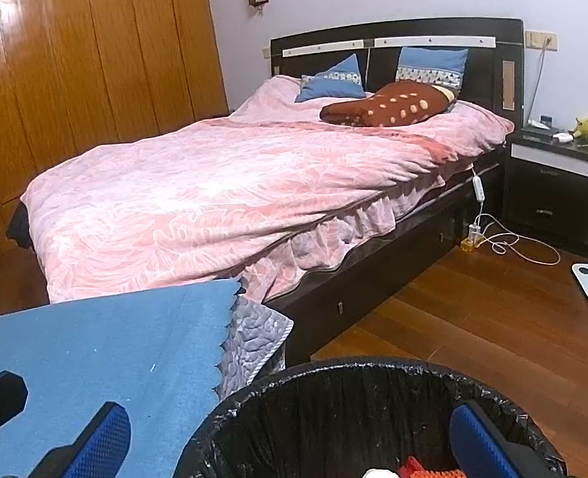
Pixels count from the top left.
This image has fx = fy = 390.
the spot at pixel 362,198 or the spot at pixel 422,461 farther away ... the spot at pixel 362,198
the spot at pixel 484,354 z distance from camera ... 40.7 inches
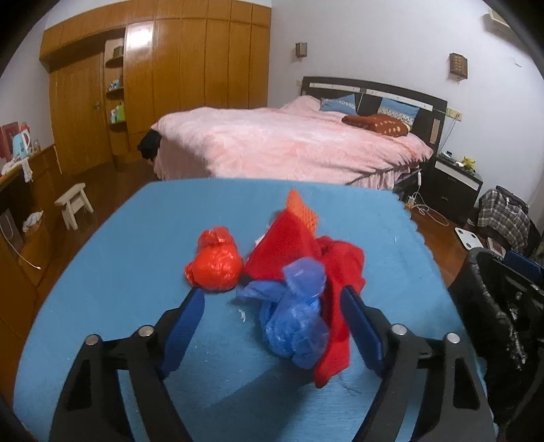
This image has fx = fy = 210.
the spot at pixel 287,274 or the spot at pixel 356,278 farther away ... the spot at pixel 356,278
the spot at pixel 152,112 z distance from camera ... 83.3 inches
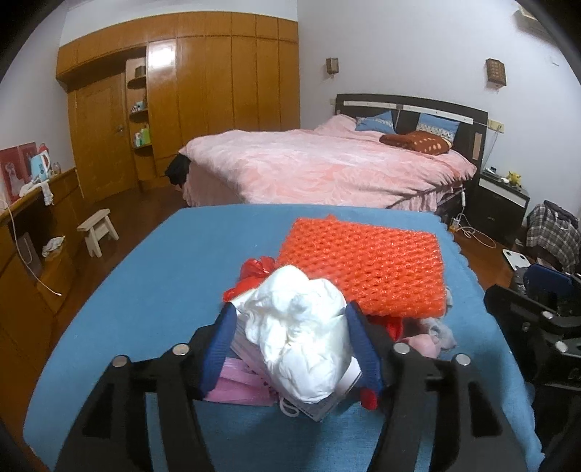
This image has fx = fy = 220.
the spot at pixel 214,235 or the spot at pixel 158,342 farther away ... the spot at pixel 214,235
the spot at pixel 350,241 z distance from camera ... 7.3 inches
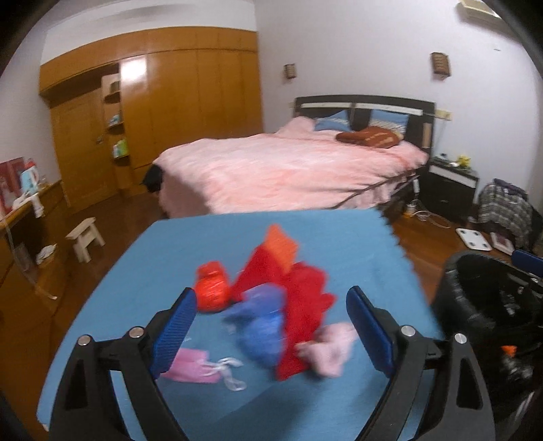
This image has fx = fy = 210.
the spot at pixel 413,203 or the spot at pixel 135,93 farther away ... the spot at pixel 135,93
the spot at pixel 244,247 z distance from camera ... 15.4 inches
